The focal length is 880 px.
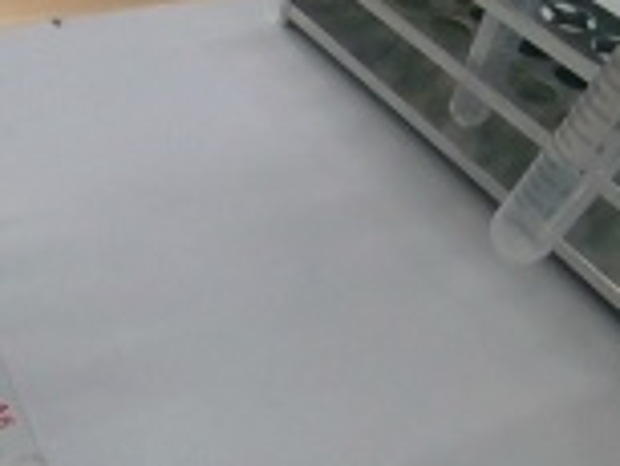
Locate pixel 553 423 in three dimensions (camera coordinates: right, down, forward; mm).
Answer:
(72, 58, 274)

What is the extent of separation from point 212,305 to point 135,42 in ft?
0.517

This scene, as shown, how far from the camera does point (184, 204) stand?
0.312 metres

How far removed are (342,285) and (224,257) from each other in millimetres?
41

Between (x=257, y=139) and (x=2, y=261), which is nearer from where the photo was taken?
(x=2, y=261)

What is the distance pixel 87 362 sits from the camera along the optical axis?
25.1 centimetres

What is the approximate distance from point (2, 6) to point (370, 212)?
0.737 ft

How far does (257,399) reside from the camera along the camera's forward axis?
0.838 feet

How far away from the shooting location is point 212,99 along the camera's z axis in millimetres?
365

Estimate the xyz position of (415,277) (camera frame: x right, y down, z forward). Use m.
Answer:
(0.035, 0.015, 0.309)

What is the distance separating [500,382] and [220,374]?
0.088 meters

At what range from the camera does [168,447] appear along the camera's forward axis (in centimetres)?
23.6

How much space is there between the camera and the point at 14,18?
0.418 m

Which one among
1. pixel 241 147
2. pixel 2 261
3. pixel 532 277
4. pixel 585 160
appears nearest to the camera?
pixel 585 160

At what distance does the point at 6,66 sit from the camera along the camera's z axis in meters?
0.352

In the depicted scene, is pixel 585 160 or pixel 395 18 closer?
pixel 585 160

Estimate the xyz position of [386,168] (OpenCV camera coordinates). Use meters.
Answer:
(0.029, -0.025, 0.354)

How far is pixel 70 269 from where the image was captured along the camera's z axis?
277 mm

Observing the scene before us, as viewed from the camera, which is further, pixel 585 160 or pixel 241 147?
pixel 241 147

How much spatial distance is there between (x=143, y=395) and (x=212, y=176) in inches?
4.15

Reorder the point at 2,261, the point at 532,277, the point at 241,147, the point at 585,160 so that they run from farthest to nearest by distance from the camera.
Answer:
1. the point at 241,147
2. the point at 532,277
3. the point at 2,261
4. the point at 585,160

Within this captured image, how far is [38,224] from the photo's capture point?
0.288 metres

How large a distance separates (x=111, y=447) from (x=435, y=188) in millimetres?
173
